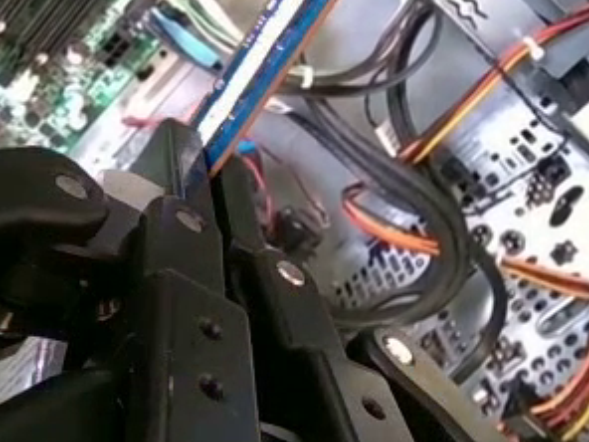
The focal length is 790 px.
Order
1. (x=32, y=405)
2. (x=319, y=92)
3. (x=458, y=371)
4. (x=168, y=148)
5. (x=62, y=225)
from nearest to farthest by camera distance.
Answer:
(x=32, y=405), (x=62, y=225), (x=168, y=148), (x=458, y=371), (x=319, y=92)

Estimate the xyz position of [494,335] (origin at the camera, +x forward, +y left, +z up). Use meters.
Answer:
(0.272, -0.064, -0.037)

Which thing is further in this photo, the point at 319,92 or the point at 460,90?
the point at 460,90

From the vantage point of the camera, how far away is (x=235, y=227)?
137 millimetres

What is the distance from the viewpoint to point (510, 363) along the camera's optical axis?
1.006 feet

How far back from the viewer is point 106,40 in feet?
1.011

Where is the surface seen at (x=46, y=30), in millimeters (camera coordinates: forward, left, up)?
(298, 97, 75)

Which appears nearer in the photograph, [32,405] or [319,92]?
[32,405]

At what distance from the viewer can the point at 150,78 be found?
332mm

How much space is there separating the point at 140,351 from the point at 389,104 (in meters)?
0.253

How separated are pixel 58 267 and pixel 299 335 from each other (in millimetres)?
34

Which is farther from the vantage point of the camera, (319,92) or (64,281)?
(319,92)

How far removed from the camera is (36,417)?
0.245ft

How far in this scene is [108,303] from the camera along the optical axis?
107 mm

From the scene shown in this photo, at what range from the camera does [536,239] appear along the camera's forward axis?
330 mm

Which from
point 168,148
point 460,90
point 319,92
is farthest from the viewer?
point 460,90

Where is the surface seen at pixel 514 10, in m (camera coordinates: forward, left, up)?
(0.290, -0.076, 0.074)

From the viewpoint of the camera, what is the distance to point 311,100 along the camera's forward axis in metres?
0.314

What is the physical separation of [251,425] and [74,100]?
0.255 meters

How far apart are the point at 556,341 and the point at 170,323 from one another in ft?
0.767

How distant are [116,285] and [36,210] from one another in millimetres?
17

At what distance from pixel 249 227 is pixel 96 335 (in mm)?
42

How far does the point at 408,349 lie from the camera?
0.393 ft
